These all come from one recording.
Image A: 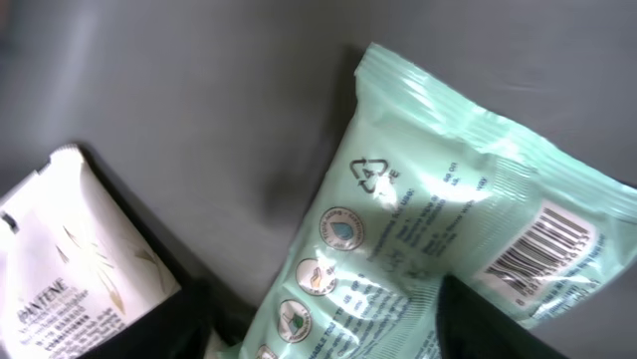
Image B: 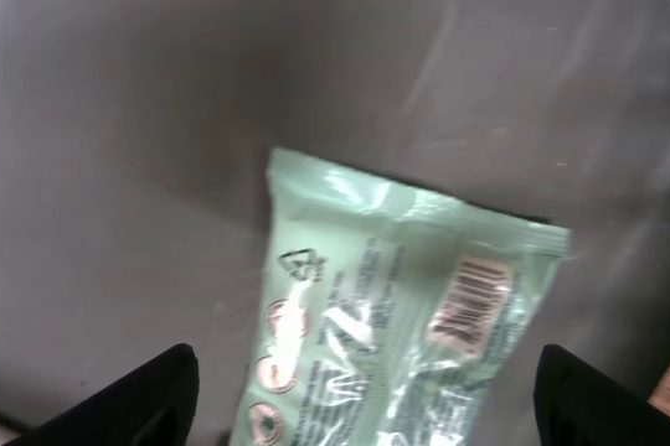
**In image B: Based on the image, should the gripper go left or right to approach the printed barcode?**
Right

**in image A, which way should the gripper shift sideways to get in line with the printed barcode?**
Right

